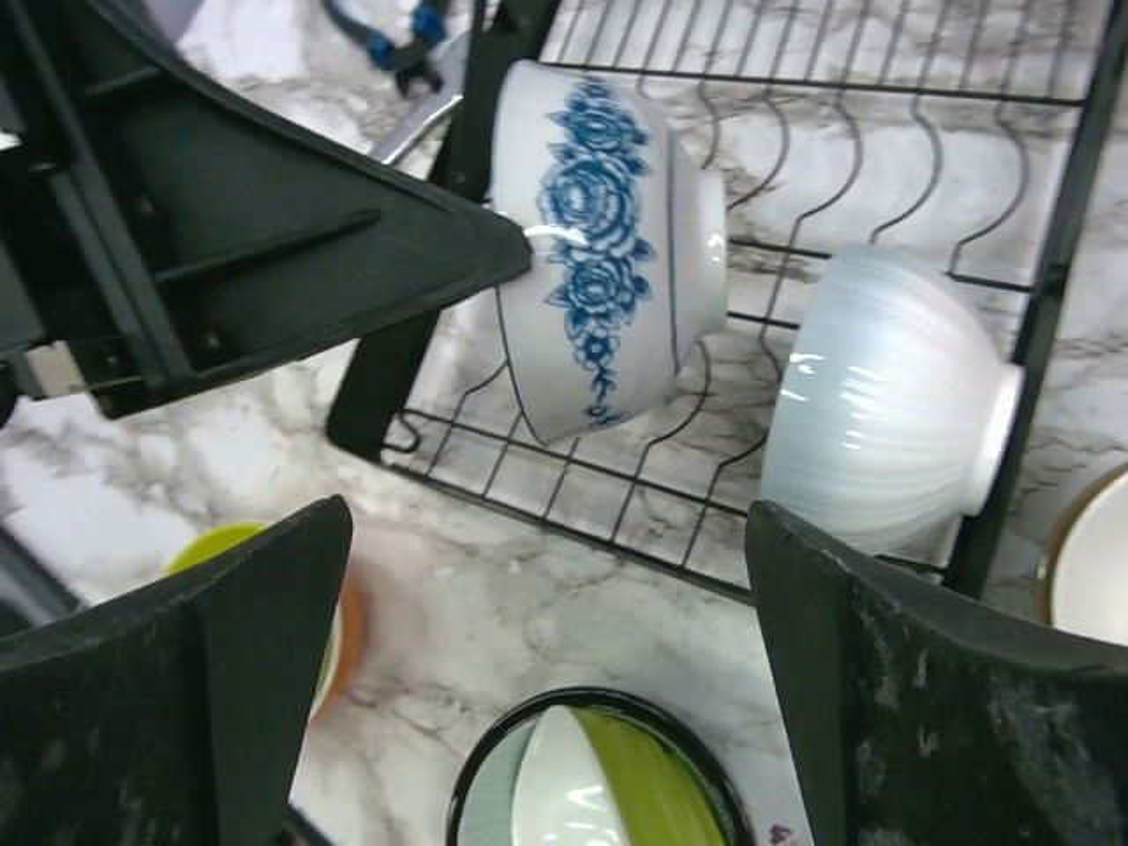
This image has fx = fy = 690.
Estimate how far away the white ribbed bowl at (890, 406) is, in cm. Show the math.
Real size ~ 7.4 cm
Edges: (785, 369), (1005, 442)
Size in the image = sqrt((1005 - 785)**2 + (442 - 369)**2) = 232 px
Distance = focal length * real size / size in the image = 690 * 7.4 / 232 = 22.0 cm
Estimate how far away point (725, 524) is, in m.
0.334
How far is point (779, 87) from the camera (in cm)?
37.5
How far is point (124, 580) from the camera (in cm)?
45.4
